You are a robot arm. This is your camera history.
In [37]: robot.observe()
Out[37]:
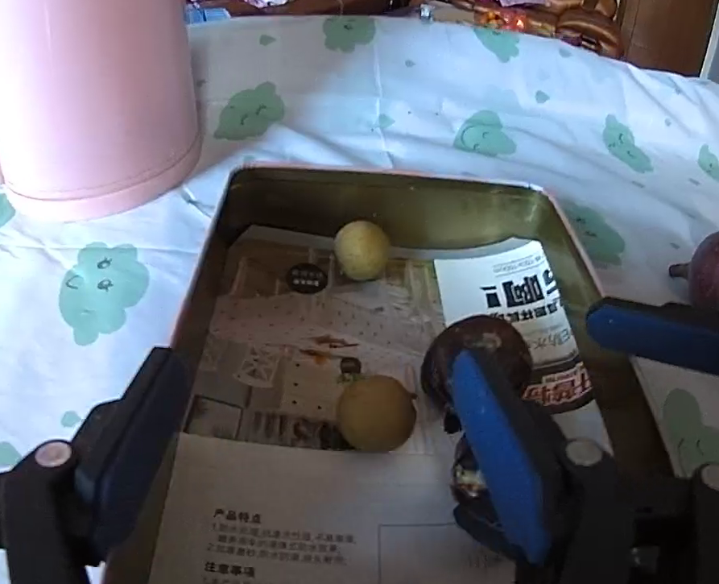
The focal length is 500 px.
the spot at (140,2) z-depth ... 19.9 cm
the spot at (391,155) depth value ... 31.9 cm
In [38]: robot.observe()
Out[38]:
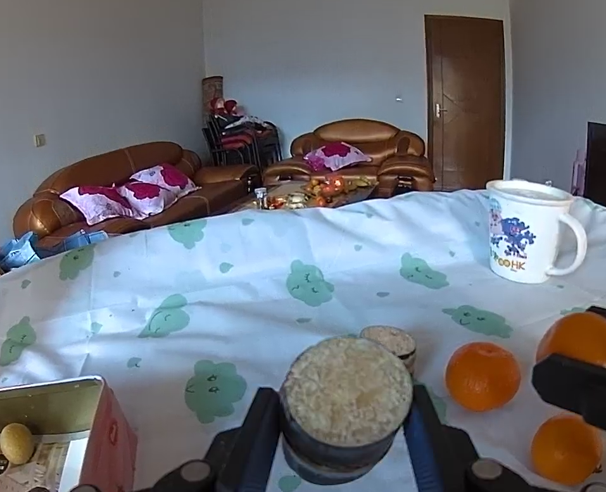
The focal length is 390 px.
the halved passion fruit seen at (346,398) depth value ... 10.1 cm
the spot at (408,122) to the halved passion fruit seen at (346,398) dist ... 432.7 cm
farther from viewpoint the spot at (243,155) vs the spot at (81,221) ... the spot at (243,155)
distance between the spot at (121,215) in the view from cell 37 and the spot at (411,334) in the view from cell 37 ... 16.6 cm
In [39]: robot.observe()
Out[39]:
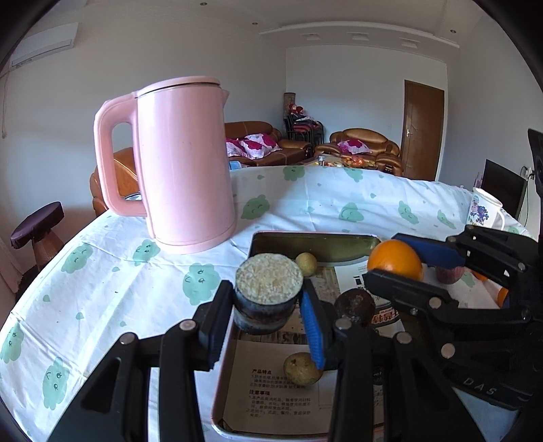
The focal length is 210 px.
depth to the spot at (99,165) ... 18.6 cm
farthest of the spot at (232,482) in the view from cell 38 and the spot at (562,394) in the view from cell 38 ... the spot at (562,394) in the view from cell 38
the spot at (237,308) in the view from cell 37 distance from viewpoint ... 20.5 cm
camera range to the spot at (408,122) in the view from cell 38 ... 402.9 cm
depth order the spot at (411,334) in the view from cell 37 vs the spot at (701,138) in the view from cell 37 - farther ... the spot at (701,138) in the view from cell 37
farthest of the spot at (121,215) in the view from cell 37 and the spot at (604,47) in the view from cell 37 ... the spot at (604,47) in the view from cell 37
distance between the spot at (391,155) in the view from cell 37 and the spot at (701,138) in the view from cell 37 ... 33.7 cm
